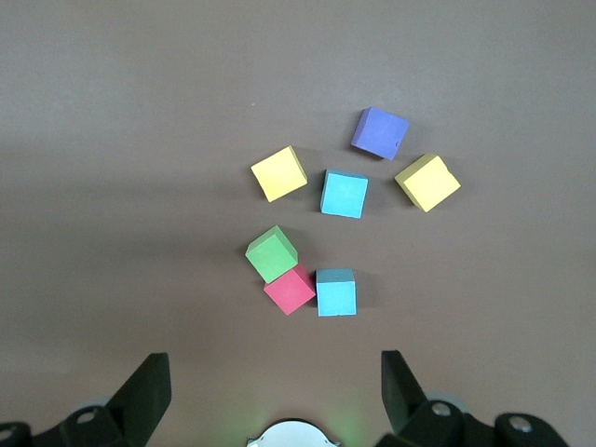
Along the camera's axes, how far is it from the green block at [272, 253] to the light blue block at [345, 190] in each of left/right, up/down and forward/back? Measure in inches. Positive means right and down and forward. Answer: [+4.3, -3.7, -0.7]
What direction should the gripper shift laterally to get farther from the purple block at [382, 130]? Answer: left
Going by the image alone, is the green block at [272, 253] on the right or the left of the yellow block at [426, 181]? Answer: left
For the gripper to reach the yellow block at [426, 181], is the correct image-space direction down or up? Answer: up
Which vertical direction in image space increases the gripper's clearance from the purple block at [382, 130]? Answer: down
